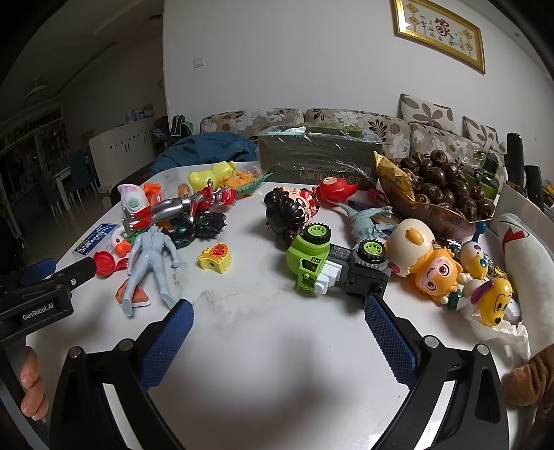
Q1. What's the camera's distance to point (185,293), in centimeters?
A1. 20.2

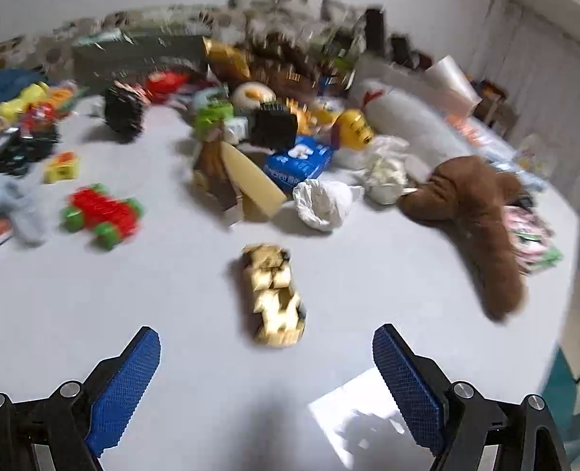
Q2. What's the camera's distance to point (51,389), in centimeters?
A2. 10.3

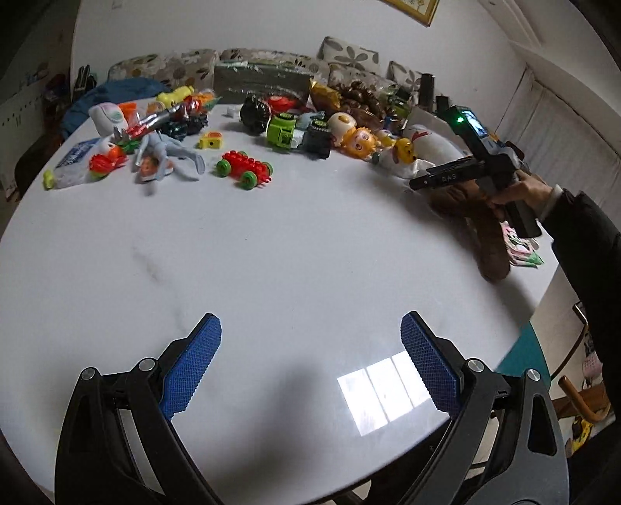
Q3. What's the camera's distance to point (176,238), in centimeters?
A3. 18.7

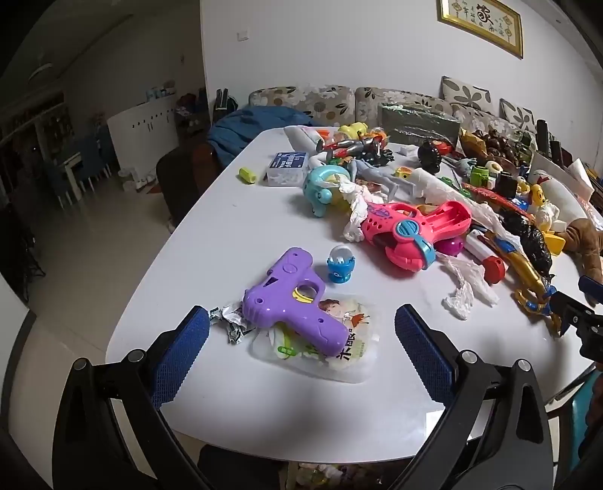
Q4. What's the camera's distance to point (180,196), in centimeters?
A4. 123.4

